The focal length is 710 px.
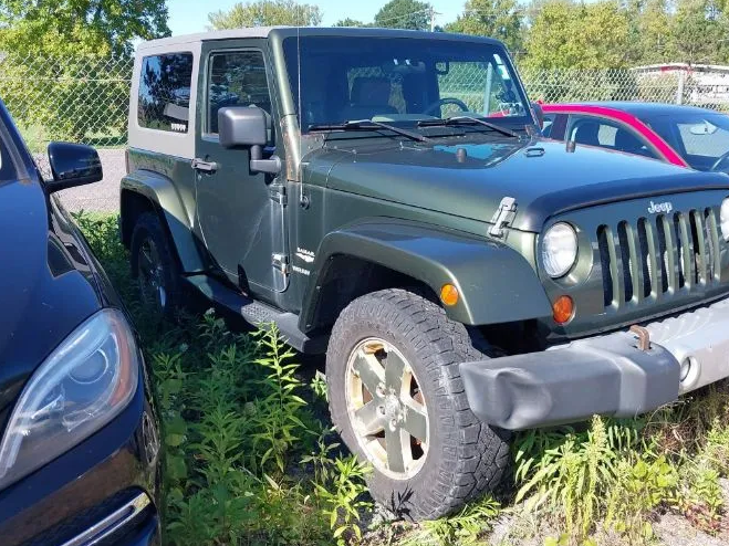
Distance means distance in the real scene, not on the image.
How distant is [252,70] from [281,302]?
1.21m

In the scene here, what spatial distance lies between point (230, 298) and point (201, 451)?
133 centimetres

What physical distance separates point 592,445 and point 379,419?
819 millimetres

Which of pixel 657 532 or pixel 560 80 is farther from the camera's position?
pixel 560 80

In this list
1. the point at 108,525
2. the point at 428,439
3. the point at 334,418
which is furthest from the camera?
the point at 334,418

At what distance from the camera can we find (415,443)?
2.88 metres

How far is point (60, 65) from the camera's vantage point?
8498 millimetres

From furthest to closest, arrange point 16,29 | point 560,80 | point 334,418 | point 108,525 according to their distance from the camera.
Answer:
point 16,29, point 560,80, point 334,418, point 108,525

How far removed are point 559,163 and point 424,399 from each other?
1.25 metres

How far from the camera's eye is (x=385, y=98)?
3656 millimetres

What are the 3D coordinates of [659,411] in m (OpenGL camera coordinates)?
(1.27, -0.60, -3.04)

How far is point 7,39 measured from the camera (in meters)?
19.2

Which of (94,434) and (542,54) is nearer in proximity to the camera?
(94,434)

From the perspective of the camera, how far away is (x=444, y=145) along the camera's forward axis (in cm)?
349

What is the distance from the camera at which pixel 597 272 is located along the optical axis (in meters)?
2.55

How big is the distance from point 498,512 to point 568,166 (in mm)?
1447

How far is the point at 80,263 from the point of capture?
7.22 feet

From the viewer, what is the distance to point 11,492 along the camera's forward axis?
1.60m

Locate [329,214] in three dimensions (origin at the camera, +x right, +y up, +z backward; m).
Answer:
(-0.16, 0.26, -3.21)

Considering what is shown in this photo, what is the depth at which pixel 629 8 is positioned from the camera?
206ft

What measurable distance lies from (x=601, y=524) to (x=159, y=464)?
5.33ft

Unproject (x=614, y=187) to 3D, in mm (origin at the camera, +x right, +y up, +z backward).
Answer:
(951, 326, -2672)

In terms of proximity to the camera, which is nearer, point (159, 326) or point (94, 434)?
point (94, 434)
